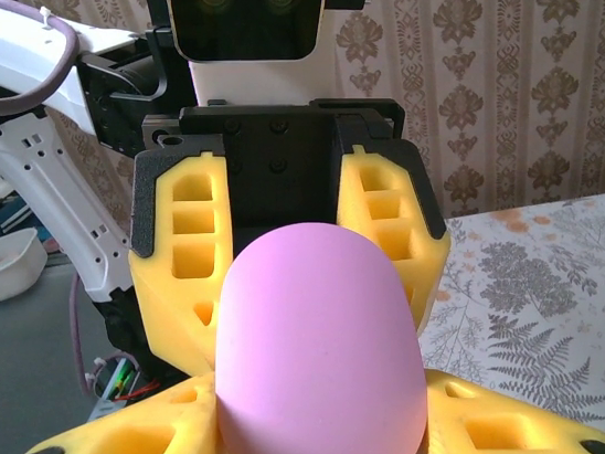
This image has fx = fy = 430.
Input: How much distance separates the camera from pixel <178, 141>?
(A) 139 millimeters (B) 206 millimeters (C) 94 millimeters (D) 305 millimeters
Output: A
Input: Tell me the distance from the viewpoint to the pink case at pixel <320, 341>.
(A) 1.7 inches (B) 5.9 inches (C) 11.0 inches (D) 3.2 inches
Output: D
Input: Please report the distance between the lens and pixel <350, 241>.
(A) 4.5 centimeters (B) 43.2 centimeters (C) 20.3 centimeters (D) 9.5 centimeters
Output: D
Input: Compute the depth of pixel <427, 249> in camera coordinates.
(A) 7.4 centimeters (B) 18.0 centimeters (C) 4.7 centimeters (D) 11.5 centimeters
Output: D
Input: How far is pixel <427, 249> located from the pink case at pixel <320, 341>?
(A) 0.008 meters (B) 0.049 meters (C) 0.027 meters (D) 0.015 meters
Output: B
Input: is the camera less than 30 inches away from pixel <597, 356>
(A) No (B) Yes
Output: B
